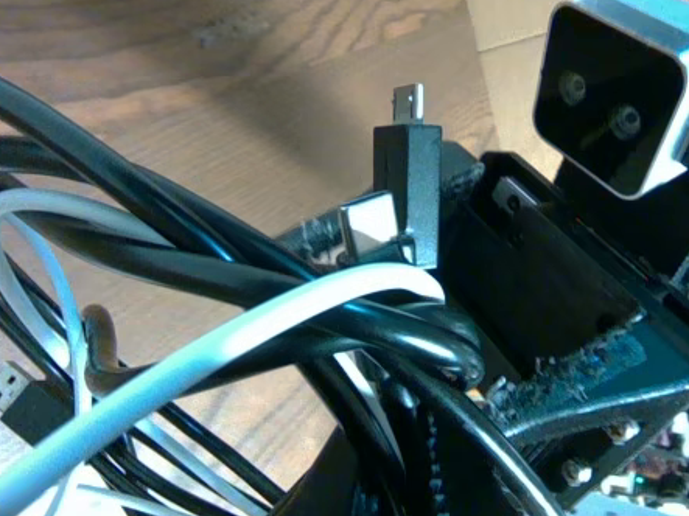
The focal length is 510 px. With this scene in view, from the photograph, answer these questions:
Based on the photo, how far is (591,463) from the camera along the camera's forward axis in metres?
0.119

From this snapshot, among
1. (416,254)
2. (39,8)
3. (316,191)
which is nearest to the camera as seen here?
(416,254)

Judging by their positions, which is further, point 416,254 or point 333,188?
point 333,188

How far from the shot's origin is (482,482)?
6.4 cm

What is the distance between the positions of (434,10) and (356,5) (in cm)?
19.5

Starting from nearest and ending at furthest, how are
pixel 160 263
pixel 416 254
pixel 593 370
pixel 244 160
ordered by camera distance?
pixel 160 263 < pixel 593 370 < pixel 416 254 < pixel 244 160

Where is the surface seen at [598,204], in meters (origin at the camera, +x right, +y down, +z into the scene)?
(0.078, -0.016, 0.147)

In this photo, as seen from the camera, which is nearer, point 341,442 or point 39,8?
point 341,442

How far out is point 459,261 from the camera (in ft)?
0.563

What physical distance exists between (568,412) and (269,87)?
39.8 centimetres

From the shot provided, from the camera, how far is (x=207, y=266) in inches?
2.83

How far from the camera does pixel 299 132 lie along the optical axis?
1.533 ft

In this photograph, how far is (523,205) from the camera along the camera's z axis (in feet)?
0.492

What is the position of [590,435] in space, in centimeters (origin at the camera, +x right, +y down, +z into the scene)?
(6.0, 4.4, 11.8)

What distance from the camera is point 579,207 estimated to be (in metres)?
0.152

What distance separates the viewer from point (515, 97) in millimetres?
802

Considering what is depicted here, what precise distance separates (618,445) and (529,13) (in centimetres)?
77.8

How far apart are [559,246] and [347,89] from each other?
0.425 meters

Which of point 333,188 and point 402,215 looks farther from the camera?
point 333,188

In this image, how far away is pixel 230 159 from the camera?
1.334 ft

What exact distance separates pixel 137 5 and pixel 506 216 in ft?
1.021

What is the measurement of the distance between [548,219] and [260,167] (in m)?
0.321

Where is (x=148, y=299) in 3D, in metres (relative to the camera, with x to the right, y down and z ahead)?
(-0.127, 0.027, 0.349)
